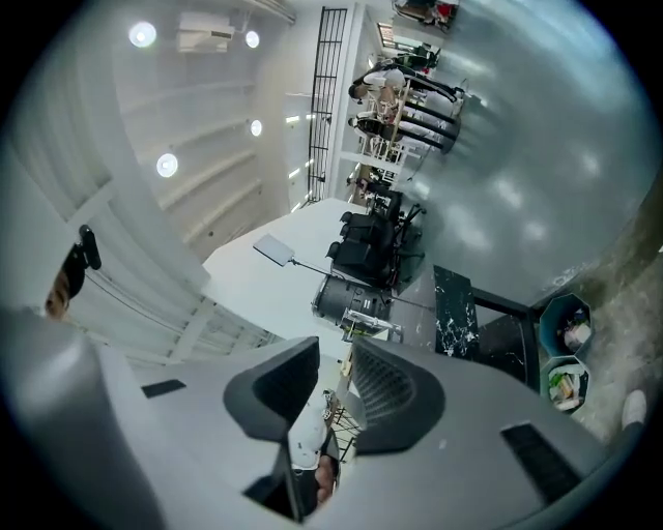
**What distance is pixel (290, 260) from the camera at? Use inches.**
69.1

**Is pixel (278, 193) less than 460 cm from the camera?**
No.

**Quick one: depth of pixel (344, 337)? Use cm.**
117.4

